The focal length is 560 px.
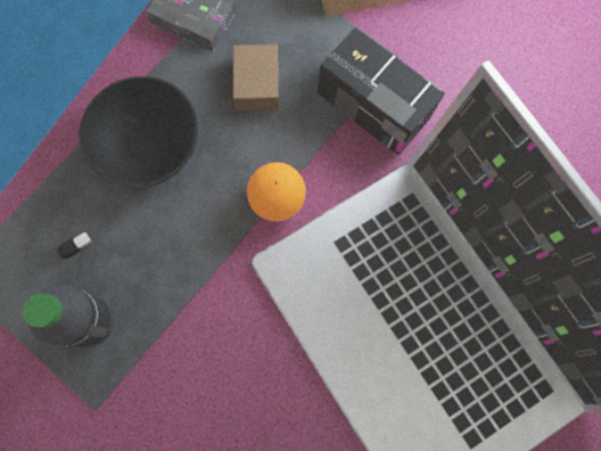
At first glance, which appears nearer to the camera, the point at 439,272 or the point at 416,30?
the point at 439,272

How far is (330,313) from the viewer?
624 millimetres

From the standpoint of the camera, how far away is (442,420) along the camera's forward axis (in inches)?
23.62

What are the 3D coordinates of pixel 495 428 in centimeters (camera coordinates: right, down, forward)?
(20.6, 21.5, 59.9)

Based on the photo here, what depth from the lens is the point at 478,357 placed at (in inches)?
24.27

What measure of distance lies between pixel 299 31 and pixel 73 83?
1144 mm

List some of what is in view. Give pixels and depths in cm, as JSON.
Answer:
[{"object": "box", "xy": [194, 7], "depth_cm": 69.1}, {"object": "bowl", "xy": [138, 131], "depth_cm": 67.4}, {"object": "laptop", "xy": [467, 300], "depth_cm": 63.1}, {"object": "bottle", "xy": [68, 317], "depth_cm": 51.7}]

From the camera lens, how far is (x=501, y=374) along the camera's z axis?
0.61 metres

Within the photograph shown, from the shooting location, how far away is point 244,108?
0.68 metres

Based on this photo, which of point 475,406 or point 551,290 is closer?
point 551,290

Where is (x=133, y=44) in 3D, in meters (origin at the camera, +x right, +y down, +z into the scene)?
(-0.213, -0.230, 0.710)

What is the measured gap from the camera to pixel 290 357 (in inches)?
24.51

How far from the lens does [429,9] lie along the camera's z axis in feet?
2.41

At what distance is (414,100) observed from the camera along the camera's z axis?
0.62 m

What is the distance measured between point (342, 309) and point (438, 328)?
108 millimetres

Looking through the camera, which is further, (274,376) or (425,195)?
(425,195)

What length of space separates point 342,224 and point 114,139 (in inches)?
11.44

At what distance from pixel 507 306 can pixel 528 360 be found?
61 millimetres
